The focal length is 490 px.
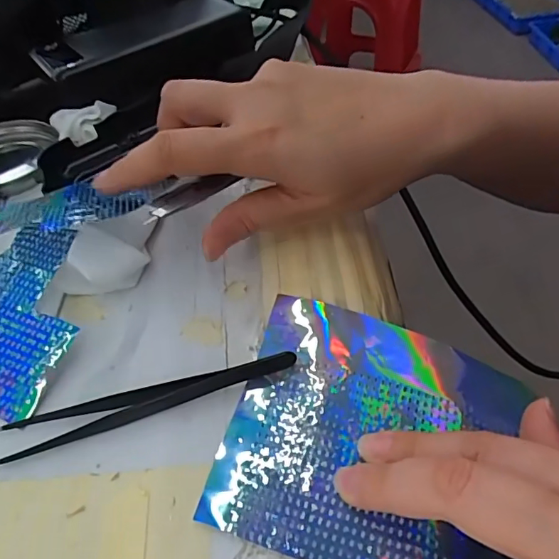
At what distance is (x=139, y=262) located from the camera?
24.2 cm

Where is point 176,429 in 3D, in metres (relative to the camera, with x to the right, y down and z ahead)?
(-0.042, 0.061, 0.197)

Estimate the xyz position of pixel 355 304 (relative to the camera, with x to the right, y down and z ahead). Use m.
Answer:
(0.035, 0.012, 0.231)

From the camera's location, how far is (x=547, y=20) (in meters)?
2.153

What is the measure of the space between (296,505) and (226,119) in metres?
0.164

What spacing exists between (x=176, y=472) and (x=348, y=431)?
68 mm

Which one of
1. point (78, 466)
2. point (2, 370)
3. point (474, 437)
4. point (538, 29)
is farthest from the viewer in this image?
point (538, 29)

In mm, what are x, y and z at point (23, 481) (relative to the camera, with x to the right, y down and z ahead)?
(-99, 78, 183)

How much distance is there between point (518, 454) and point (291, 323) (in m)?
0.103

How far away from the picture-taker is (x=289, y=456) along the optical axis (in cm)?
18.6

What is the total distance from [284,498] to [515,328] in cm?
119.3

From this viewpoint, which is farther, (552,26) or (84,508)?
(552,26)

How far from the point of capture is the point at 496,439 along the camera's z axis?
157 millimetres

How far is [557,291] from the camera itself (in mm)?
1187

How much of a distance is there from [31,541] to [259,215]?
161 millimetres

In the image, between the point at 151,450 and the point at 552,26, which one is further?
the point at 552,26

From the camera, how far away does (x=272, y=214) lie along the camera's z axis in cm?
23.7

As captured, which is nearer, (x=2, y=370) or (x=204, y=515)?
(x=204, y=515)

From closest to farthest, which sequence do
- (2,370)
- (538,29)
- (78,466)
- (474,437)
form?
(474,437), (78,466), (2,370), (538,29)

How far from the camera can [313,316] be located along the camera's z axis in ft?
0.731

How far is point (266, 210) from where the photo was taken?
9.28 inches

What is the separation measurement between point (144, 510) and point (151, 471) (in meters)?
0.015

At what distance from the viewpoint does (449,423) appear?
0.195 meters
